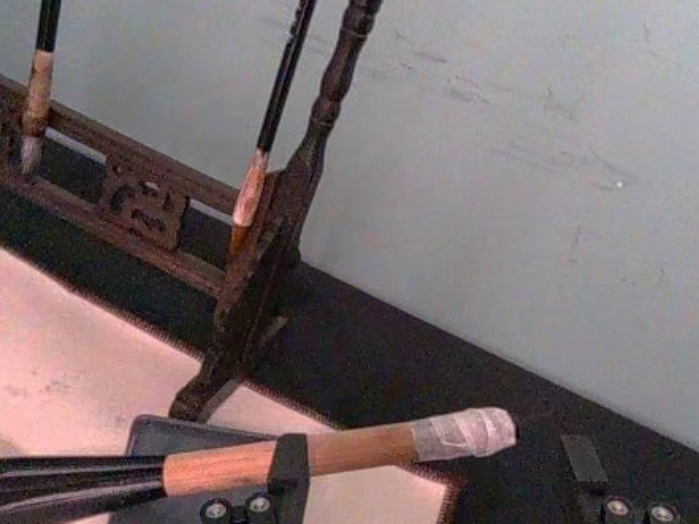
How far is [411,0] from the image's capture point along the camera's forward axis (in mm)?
402

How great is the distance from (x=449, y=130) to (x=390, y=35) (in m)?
0.074

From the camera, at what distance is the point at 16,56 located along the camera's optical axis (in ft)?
1.733

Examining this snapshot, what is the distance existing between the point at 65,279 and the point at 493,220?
27.6 centimetres

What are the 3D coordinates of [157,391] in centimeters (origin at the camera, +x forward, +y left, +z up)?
(32.9, 9.7, -6.6)

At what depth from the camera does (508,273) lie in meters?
0.445

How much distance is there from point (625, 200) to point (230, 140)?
0.957 feet

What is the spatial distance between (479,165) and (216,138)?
205 mm

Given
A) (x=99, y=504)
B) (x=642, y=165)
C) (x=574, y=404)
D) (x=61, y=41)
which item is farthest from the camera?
(x=61, y=41)

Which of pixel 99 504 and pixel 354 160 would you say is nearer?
pixel 99 504

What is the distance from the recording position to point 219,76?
0.471 meters

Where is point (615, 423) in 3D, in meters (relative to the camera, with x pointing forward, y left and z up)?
(0.426, -0.188, -0.115)

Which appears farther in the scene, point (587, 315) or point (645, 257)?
point (587, 315)

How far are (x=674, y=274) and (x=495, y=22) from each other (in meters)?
0.206

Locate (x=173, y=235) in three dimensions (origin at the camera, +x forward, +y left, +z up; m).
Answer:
(0.329, 0.089, 0.014)

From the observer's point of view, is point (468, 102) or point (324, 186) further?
point (324, 186)

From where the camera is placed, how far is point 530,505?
33.8 centimetres

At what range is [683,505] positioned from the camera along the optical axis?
1.224 feet

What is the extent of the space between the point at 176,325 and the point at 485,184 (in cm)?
22.2

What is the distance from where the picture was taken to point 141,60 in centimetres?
48.9

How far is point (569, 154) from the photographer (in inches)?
15.74

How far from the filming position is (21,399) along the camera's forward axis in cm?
30.0

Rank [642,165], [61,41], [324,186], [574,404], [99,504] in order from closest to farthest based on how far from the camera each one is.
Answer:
[99,504], [642,165], [574,404], [324,186], [61,41]
